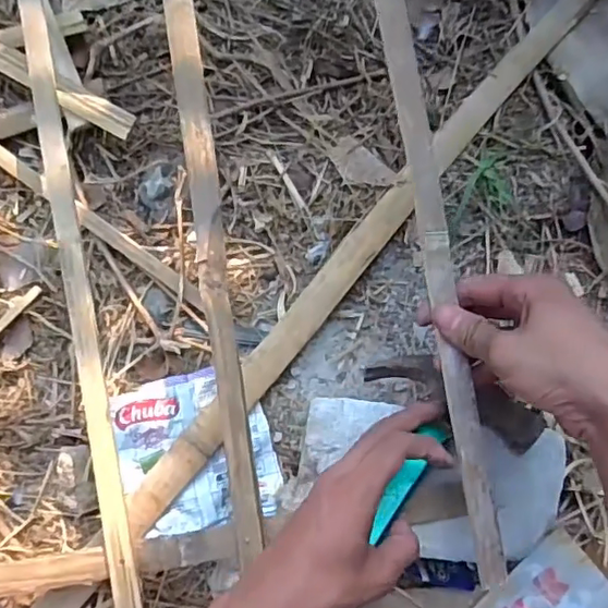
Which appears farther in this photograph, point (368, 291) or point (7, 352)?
point (368, 291)

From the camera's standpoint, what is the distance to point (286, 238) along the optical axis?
20.80 inches

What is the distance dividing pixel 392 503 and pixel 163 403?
0.189 meters

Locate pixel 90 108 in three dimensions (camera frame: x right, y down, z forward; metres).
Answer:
(-0.165, -0.151, 0.495)

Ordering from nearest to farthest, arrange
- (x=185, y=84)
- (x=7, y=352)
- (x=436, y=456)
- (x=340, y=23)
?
(x=436, y=456) → (x=185, y=84) → (x=7, y=352) → (x=340, y=23)

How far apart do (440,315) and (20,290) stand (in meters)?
0.323

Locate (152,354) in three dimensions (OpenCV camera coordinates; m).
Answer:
(-0.120, 0.041, 0.492)

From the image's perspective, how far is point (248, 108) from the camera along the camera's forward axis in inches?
21.03

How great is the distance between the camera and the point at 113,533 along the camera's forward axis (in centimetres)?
40.7

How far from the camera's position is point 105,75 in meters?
0.537

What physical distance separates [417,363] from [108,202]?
283 millimetres

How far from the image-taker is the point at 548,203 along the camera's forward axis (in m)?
0.560

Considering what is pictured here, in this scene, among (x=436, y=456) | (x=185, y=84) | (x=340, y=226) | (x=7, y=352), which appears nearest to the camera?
(x=436, y=456)

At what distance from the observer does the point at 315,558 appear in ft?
1.125

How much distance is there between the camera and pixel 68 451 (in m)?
0.463

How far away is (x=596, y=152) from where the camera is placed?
577 millimetres

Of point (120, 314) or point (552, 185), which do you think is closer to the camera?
point (120, 314)

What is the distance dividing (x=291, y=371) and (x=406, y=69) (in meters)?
0.245

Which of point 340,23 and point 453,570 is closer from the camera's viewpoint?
point 453,570

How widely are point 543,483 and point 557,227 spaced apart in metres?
0.236

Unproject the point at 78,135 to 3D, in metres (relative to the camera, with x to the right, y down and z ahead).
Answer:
(-0.183, -0.136, 0.519)

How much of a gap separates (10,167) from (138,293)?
0.137 m

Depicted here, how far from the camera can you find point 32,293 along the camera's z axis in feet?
1.583
